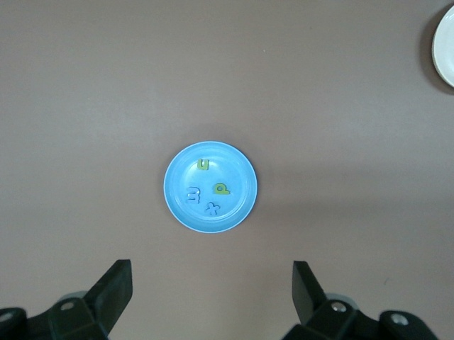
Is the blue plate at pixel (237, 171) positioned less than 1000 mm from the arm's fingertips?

Yes

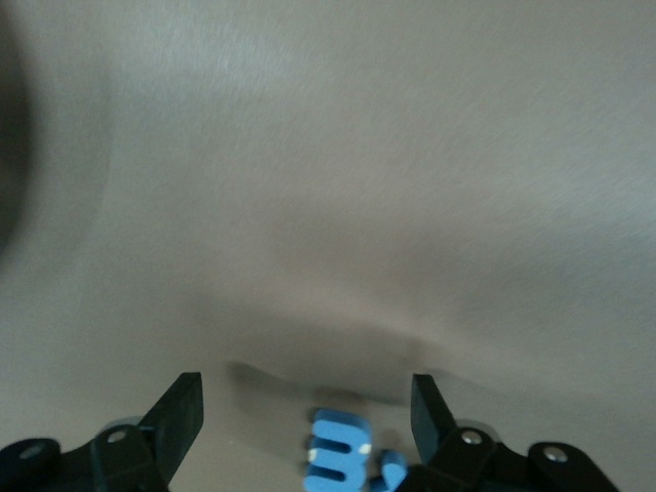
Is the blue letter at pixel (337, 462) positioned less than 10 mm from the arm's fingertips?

No

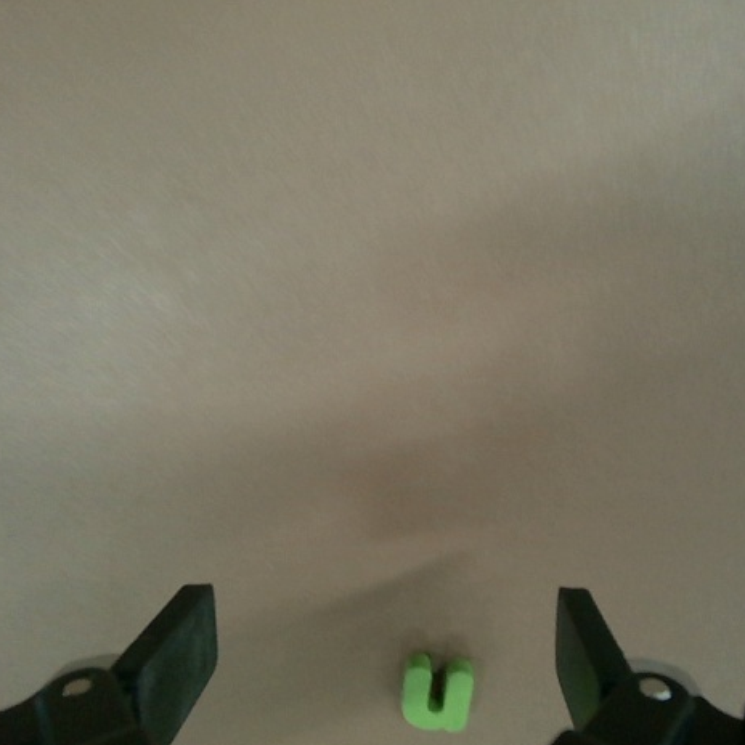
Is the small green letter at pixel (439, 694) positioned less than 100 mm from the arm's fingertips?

Yes

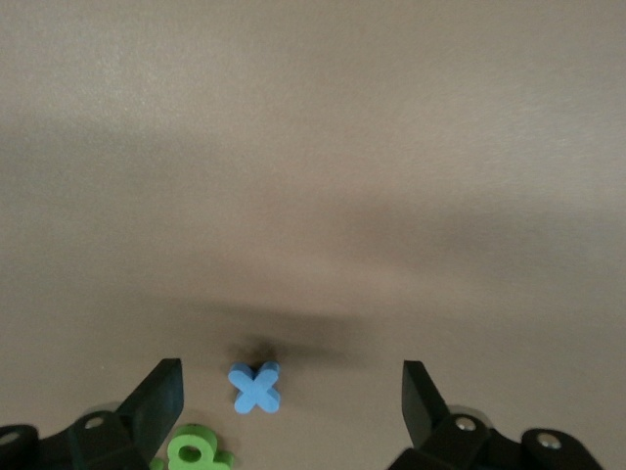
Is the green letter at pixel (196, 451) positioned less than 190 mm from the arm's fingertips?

Yes

